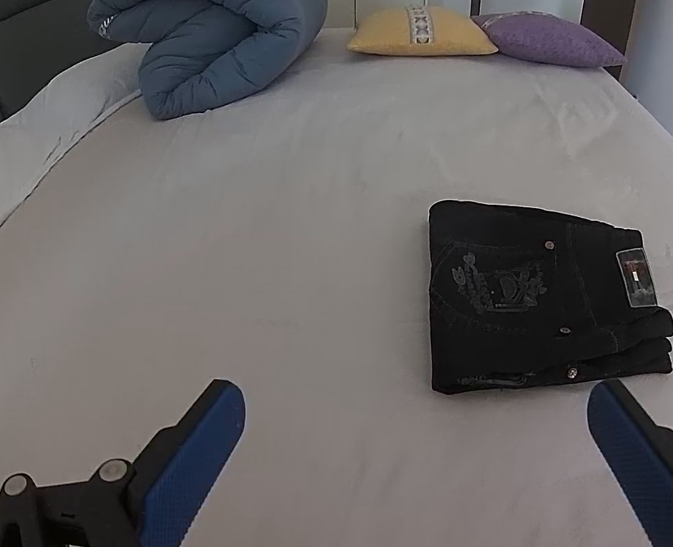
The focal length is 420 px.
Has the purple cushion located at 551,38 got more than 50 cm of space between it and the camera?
yes
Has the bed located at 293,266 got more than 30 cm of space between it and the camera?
yes
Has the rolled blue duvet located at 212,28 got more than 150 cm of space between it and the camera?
no
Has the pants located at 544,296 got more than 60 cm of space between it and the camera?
no
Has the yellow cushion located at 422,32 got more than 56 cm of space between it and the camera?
yes
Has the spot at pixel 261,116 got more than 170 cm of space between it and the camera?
no
